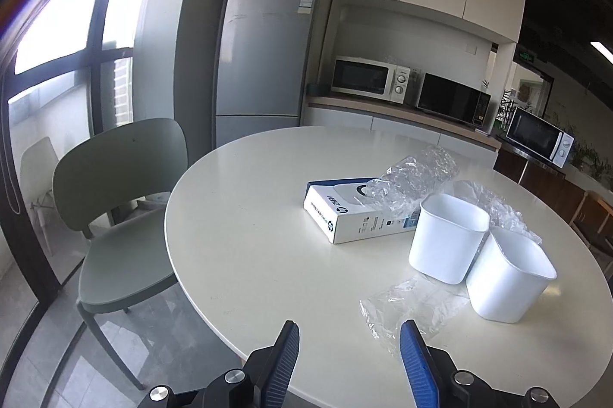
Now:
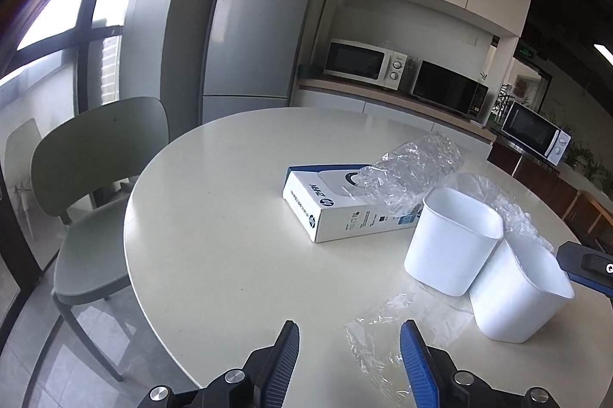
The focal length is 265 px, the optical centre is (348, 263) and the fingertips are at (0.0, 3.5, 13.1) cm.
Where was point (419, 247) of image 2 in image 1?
[420, 244]
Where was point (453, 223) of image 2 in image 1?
[446, 221]
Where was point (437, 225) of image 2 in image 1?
[433, 224]
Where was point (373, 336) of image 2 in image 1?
[382, 312]
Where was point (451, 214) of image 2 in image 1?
[444, 214]
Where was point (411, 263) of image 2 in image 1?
[414, 258]
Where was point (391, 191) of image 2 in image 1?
[394, 198]
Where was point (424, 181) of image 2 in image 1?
[422, 189]
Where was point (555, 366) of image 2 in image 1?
[549, 345]
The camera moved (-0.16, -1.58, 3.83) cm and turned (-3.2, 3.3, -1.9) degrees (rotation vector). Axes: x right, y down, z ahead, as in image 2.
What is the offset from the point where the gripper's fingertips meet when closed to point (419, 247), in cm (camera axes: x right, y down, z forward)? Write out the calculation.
Same point in image 1: (420, 244)
Lens distortion: too large to triangulate
Depth by eye: about 18.4 cm
Right of the camera = (x - centre x) * depth / focal length = (419 - 348) * 18.4 / 265 = 4.9 cm
Down from the camera = (y - centre y) * depth / focal length = (247 - 263) * 18.4 / 265 = -1.1 cm
From the fingertips = (right, down, depth) - fingertips = (4.9, -1.1, 18.4) - (0.0, 3.5, 13.1) = (4.9, -4.6, 5.3) cm
Would the fingertips close on that exact spot? no
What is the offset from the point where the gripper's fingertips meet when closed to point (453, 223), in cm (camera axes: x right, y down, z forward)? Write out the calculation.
Same point in image 1: (446, 221)
Lens distortion: small
With the camera's turn undone = (446, 221) rotated by (3.2, -3.3, 1.9) degrees = (431, 210)
Shift in x = 431 - 453 = -22 px
Pixels from centre = 431 - 348 = 83 px
Depth = (focal length * move right - pixels from centre * move ahead) / shift = (265 * (-0.16) - 83 * 3.83) / (-22) = (-42.4 - 317.89) / (-22) = -360.29 / (-22) = 16.4 cm
Right of the camera: about 6.9 cm
Down from the camera: about -2.6 cm
From the fingertips = (right, down, depth) - fingertips = (6.9, -2.6, 16.4) - (0.0, 3.5, 13.1) = (6.9, -6.1, 3.3) cm
Would the fingertips close on that exact spot? no
